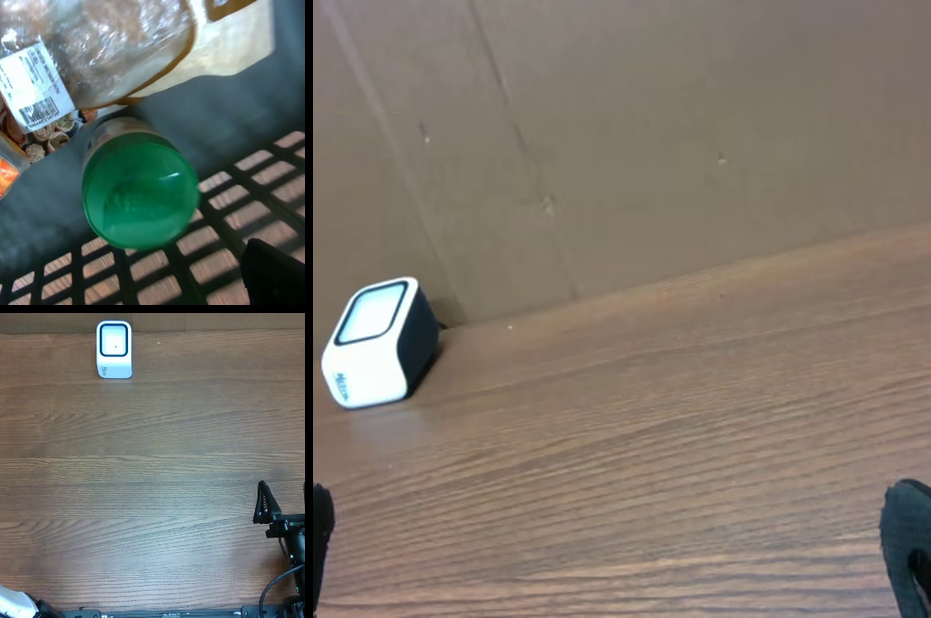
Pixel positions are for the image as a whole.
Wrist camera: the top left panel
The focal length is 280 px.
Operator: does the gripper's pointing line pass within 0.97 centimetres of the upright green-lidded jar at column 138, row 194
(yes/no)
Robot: no
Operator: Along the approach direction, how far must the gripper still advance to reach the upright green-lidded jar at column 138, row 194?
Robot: 5.5 centimetres
